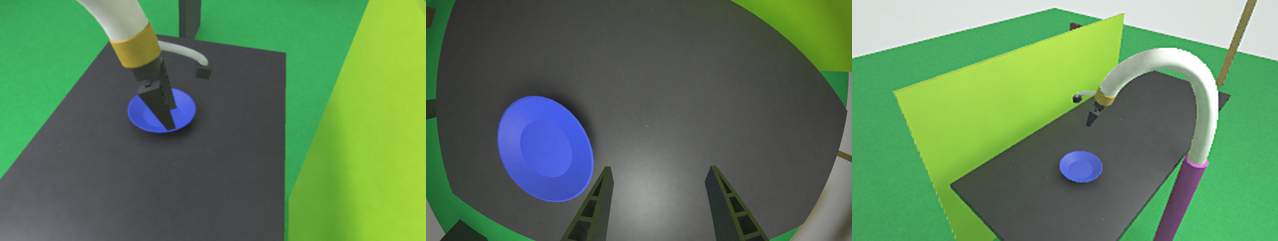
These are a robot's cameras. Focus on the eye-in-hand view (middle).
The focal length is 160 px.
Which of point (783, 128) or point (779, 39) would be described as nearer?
point (779, 39)

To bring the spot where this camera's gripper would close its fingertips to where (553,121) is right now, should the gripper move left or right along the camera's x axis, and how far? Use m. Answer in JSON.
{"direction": "left", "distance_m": 0.137}

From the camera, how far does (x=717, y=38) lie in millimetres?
210

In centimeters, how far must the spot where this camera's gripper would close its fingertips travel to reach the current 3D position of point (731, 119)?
19.8

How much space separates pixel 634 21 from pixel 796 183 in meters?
0.581

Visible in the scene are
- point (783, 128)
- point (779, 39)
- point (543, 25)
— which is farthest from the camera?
point (783, 128)

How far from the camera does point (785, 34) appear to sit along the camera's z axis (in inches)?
16.18

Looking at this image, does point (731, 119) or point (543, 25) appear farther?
point (731, 119)

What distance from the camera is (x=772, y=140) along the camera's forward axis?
25.5cm

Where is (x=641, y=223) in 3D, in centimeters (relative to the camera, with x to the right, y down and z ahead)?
(0.5, 19.3, 26.5)

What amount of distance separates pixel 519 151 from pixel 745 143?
389mm

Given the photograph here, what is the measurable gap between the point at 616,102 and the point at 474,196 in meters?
0.446

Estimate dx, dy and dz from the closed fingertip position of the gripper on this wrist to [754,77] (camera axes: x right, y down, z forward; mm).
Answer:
(185, -110, 127)

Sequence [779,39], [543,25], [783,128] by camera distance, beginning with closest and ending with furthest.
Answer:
[543,25]
[779,39]
[783,128]

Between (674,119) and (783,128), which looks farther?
(783,128)

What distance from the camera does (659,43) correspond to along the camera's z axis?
20.7cm

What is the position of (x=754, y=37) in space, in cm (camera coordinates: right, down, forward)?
(20.5, -14.8, 21.2)

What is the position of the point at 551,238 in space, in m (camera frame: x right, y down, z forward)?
(-0.199, 0.267, 0.264)

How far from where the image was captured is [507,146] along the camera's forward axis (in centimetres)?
20.2

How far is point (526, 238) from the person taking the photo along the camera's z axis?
4.182ft

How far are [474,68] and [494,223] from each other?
2.361m

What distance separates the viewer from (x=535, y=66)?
0.198m

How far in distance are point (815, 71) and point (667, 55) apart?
432 mm

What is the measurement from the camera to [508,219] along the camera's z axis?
0.249 m

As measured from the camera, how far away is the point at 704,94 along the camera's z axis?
0.226 meters

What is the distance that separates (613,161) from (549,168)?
0.105 metres
